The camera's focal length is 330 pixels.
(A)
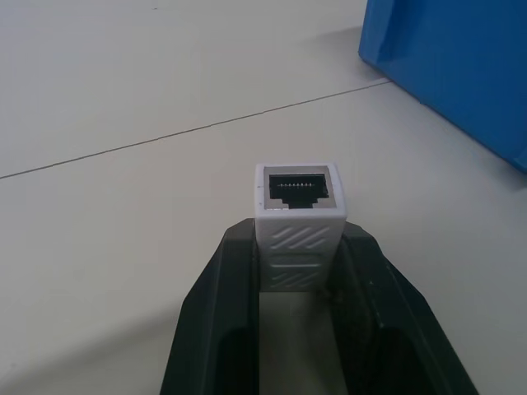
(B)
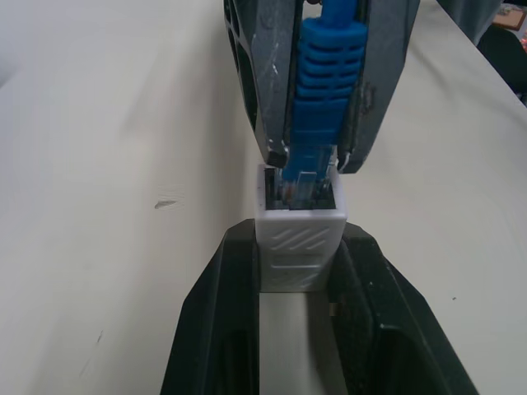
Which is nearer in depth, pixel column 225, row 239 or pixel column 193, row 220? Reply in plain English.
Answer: Of pixel column 225, row 239 and pixel column 193, row 220, the shallower in depth is pixel column 225, row 239.
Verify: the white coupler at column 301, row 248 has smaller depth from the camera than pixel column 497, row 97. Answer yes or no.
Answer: Yes
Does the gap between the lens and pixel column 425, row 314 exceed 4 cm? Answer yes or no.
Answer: Yes
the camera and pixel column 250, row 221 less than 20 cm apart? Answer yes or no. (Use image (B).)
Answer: Yes
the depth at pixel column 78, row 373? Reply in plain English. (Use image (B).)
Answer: The camera sees pixel column 78, row 373 at a depth of 8.1 cm.
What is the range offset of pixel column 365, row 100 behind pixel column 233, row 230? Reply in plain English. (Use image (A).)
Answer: Seen from the camera, pixel column 365, row 100 lies further off than pixel column 233, row 230 by about 9.1 cm.
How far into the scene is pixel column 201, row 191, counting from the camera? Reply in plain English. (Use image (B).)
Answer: Seen from the camera, pixel column 201, row 191 lies at a depth of 12.0 cm.
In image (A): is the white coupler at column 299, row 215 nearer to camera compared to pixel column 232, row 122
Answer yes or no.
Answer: Yes
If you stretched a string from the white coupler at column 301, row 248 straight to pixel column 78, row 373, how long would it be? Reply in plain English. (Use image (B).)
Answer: A straight line from the white coupler at column 301, row 248 to pixel column 78, row 373 would be 6.4 cm long.
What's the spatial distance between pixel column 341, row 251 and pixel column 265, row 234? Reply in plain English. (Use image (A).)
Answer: Taking depth into account, pixel column 341, row 251 and pixel column 265, row 234 are 1.8 cm apart.
